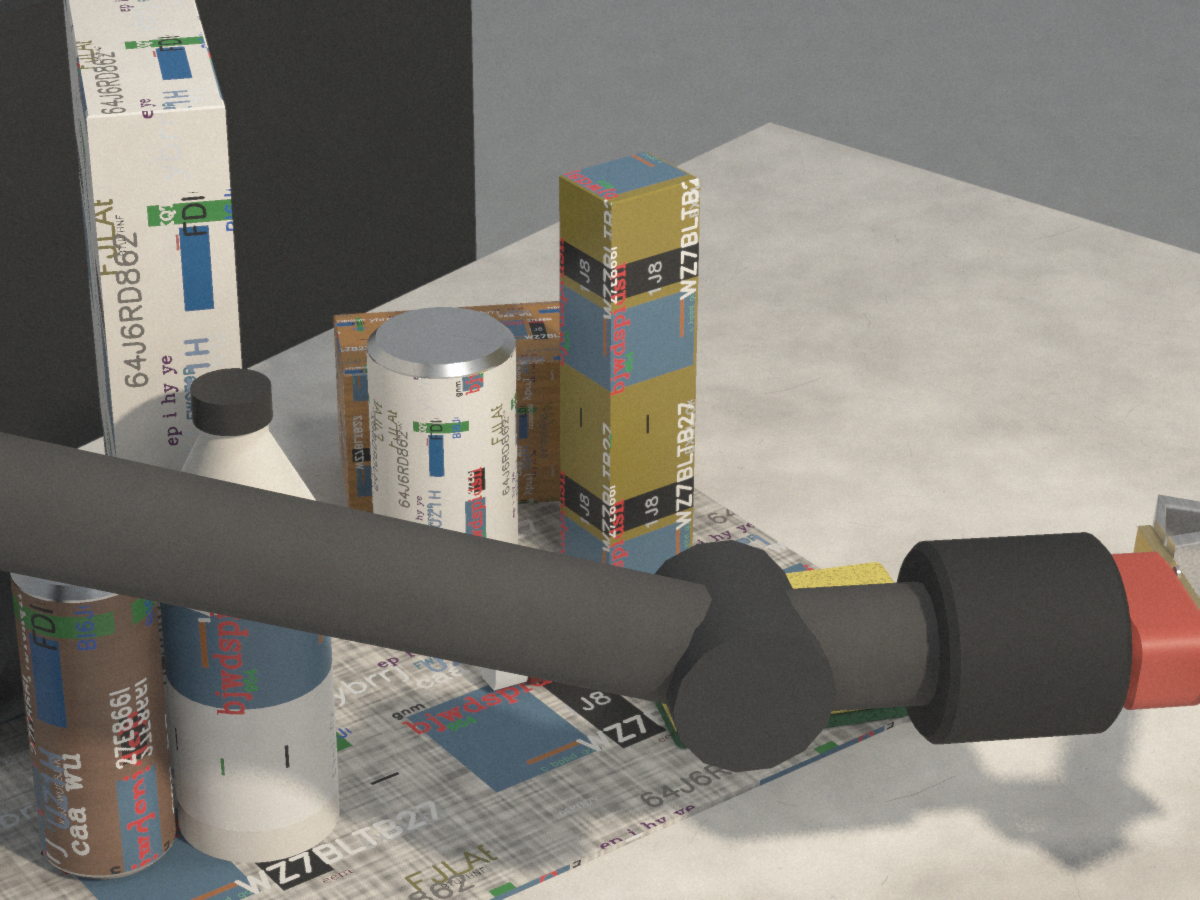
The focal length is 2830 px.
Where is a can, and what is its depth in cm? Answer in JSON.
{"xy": [95, 726], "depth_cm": 106.6}
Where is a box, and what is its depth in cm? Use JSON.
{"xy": [628, 360], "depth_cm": 124.3}
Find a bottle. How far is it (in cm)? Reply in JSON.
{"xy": [248, 672], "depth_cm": 107.2}
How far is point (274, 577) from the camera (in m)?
0.940
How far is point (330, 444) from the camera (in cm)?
142.6
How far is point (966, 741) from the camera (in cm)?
102.4
